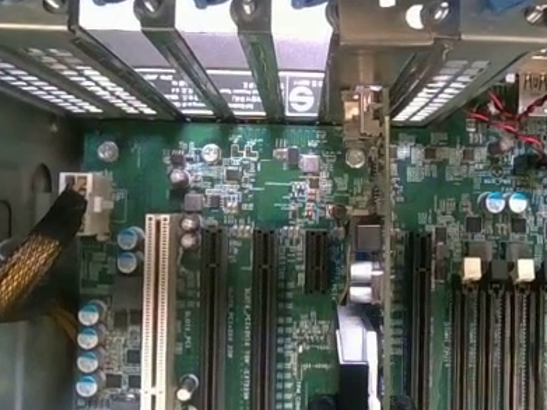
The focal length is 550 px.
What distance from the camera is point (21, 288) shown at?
16.1 centimetres

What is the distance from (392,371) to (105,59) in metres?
0.16

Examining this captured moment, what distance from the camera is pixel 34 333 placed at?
20.7 centimetres

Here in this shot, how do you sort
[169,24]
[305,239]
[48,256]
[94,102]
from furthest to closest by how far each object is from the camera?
[305,239]
[94,102]
[48,256]
[169,24]

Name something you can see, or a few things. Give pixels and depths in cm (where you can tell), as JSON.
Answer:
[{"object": "white connector strip", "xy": [161, 326], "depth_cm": 21.5}, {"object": "card", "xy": [354, 321]}]

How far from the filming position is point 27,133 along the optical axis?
0.20 metres

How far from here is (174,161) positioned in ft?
0.75

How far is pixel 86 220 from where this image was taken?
0.20 m

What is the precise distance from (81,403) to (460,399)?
152mm

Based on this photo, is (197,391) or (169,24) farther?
(197,391)

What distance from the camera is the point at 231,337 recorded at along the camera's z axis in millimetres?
224

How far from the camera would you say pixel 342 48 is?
0.12 metres

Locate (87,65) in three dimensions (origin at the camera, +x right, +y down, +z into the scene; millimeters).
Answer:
(-48, -36, 146)

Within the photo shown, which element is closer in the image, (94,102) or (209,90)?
(209,90)

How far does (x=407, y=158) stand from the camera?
0.22 metres

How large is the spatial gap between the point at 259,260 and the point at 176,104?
2.68 inches

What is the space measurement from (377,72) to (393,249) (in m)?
0.10

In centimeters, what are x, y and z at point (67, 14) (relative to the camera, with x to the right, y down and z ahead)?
(-4.3, -4.0, 11.8)
